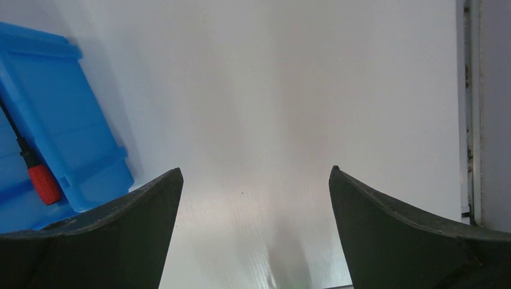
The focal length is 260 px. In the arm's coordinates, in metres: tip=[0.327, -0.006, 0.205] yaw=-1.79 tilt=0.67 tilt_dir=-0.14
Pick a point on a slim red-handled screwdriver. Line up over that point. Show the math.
Slim red-handled screwdriver: at (47, 186)
Going straight down, the gripper lands at: (265, 123)
Gap right in the image ≈ -0.302 m
Gap up in the image ≈ -0.089 m
Image right, in the arm's axes = (cos(yaw), sin(yaw)) = (cos(-1.79), sin(-1.79)) = (-0.217, -0.976)
Image up, in the arm's axes = (-sin(yaw), cos(yaw)) = (0.976, -0.217)
Move = gap right × image right + gap up × image up = -0.302 × (-0.217, -0.976) + (-0.089) × (0.976, -0.217) = (-0.021, 0.314) m
New position = tip + move = (0.327, -0.006) + (-0.021, 0.314) = (0.306, 0.308) m
Length of the move = √((-0.021)² + 0.314²) = 0.315 m
Lined up before the move (within 0.02 m)? 0.315 ≥ 0.02, so no
